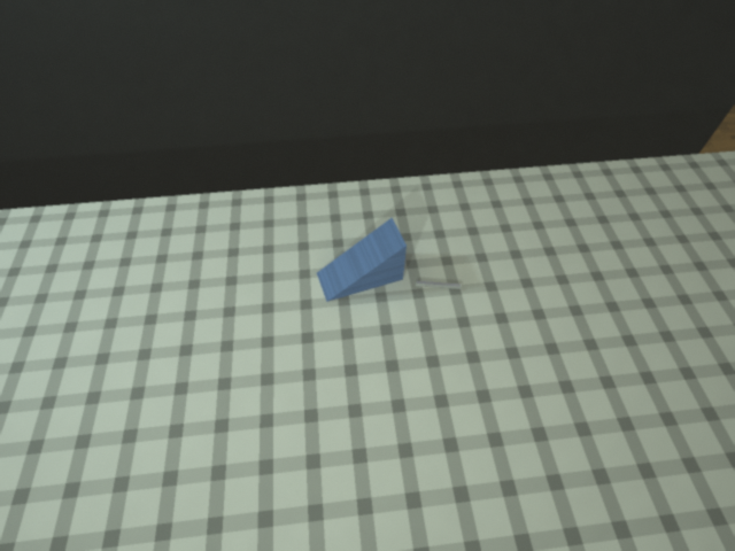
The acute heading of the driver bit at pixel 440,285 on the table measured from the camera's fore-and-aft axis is 85°.
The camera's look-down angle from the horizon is 54°.
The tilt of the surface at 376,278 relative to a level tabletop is 90°.
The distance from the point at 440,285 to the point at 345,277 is 4.1 inches.
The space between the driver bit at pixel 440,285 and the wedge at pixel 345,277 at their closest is 0.6 inches.
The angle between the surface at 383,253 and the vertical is 56°.
